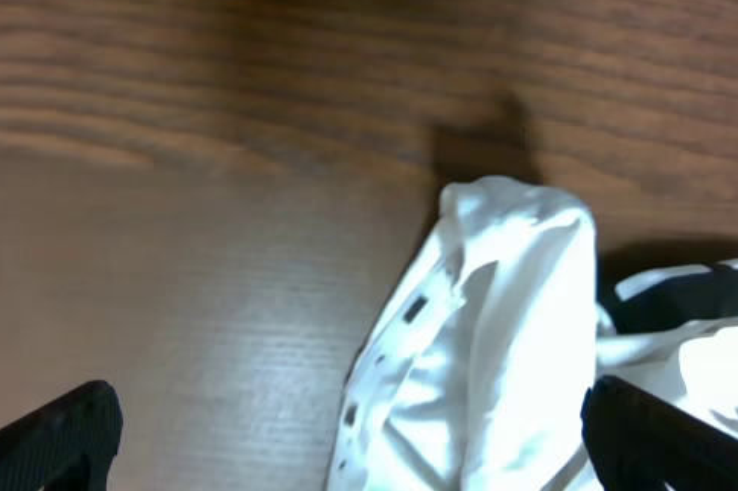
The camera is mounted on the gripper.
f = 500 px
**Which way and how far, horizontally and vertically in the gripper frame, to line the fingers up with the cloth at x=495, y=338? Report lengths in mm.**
57 right and 51 down

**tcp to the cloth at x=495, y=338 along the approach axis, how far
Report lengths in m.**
0.085

